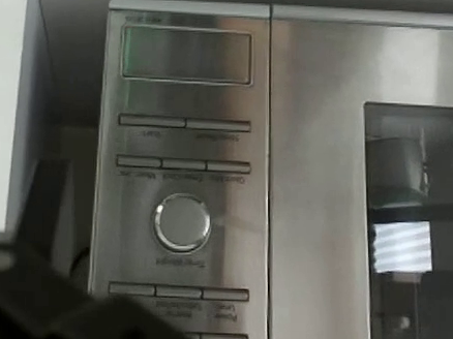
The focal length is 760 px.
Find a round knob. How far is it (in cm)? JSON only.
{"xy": [182, 222], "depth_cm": 36.7}
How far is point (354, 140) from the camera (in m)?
0.389
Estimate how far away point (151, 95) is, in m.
0.389
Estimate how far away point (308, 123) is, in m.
0.389
